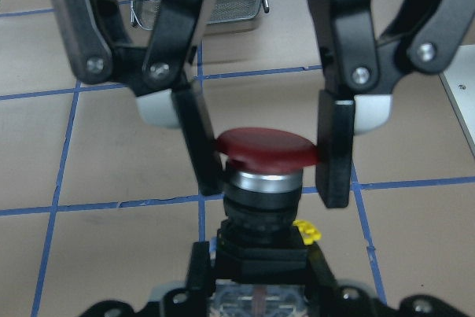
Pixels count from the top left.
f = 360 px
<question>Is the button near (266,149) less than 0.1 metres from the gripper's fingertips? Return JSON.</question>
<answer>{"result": true}</answer>
